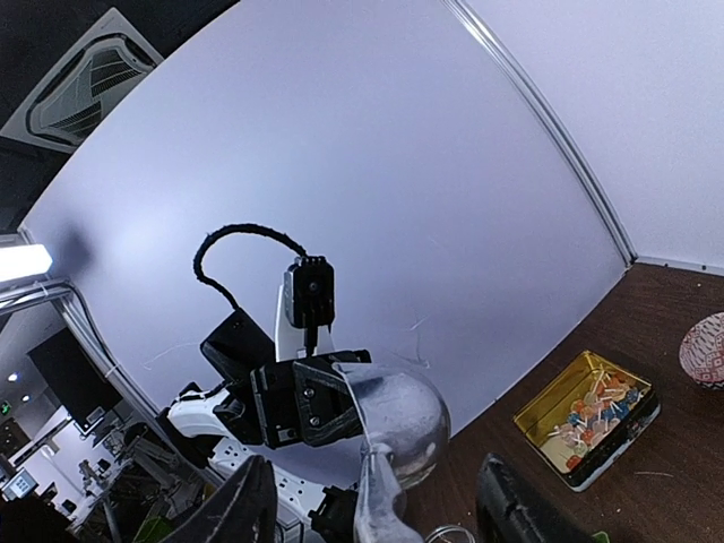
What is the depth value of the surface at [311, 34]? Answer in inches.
around 24.7 in

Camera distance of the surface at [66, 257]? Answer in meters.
around 0.626 m

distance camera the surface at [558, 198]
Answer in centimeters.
around 72.0 cm

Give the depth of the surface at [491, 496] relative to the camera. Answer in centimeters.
around 7.7 cm

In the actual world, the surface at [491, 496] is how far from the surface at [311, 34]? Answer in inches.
around 29.7 in

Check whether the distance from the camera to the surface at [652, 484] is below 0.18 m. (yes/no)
no

